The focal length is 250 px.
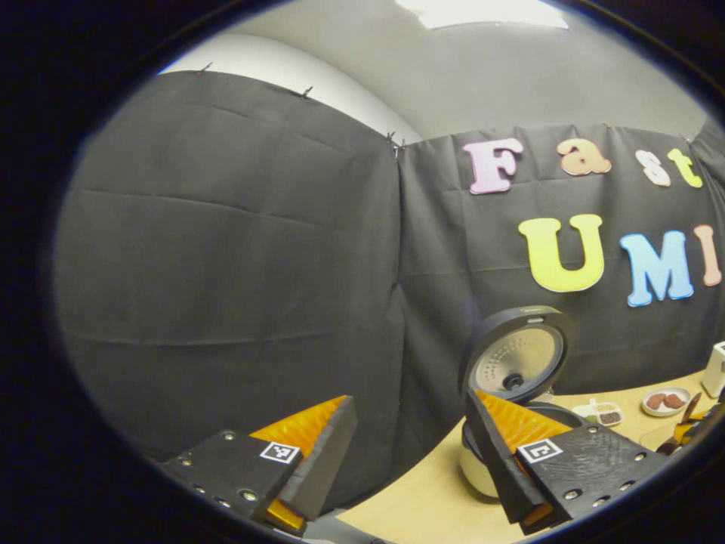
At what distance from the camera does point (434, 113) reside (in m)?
2.386

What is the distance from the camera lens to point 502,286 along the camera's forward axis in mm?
803

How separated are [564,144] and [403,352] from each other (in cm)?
139.0

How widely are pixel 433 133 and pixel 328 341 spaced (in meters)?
3.448

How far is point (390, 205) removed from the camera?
3.810 ft

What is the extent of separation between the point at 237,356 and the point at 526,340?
711 millimetres

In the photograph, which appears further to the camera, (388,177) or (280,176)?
(388,177)

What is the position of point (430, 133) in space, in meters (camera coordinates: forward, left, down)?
(2.870, -0.863, -2.299)

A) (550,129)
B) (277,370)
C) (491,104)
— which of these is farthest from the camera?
(491,104)

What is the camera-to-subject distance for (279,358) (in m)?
0.669

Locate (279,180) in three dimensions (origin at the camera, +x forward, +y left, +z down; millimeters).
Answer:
(763, 305, -355)

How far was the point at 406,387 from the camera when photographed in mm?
982

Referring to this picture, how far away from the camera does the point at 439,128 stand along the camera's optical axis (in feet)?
8.879

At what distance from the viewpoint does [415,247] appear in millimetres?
1070

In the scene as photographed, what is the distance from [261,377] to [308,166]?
84.5 centimetres

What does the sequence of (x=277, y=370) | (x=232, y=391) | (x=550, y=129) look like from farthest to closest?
1. (x=550, y=129)
2. (x=277, y=370)
3. (x=232, y=391)

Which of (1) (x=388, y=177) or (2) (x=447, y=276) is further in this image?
(1) (x=388, y=177)

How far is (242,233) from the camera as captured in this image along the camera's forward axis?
66.0 centimetres

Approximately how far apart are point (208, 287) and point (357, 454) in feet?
2.869

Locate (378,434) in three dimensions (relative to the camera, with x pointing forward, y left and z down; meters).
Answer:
(0.819, -0.025, 0.790)

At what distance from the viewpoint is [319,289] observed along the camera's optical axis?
819 mm

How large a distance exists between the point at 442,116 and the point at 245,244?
309.5cm

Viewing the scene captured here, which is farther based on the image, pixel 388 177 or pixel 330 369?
pixel 388 177
